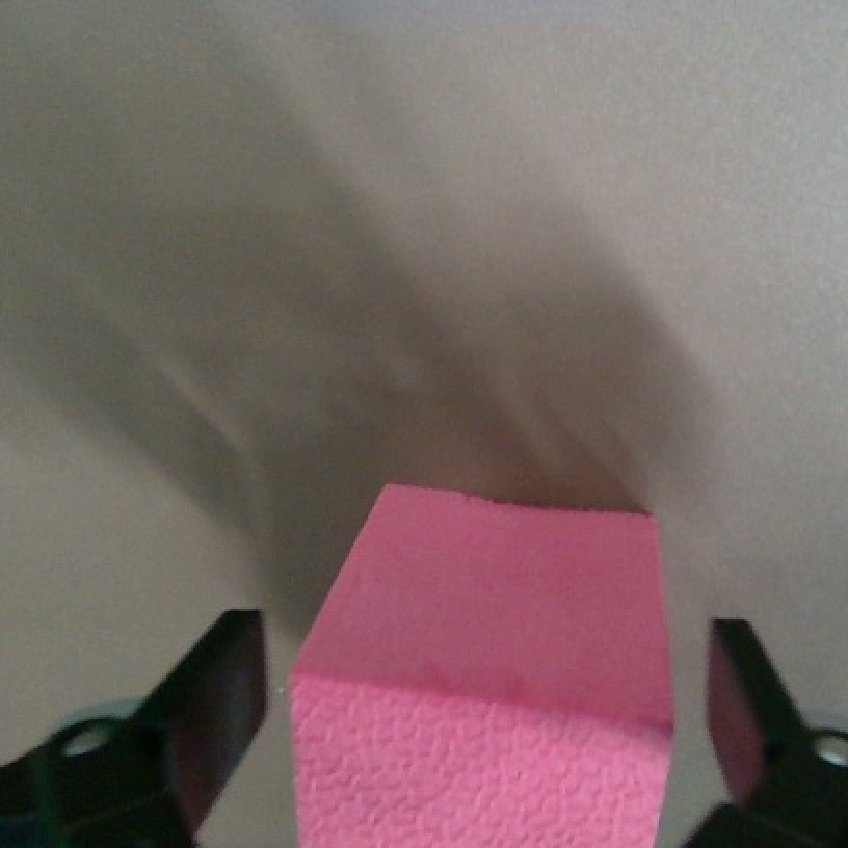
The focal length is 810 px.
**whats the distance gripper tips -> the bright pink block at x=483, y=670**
~3.9 cm

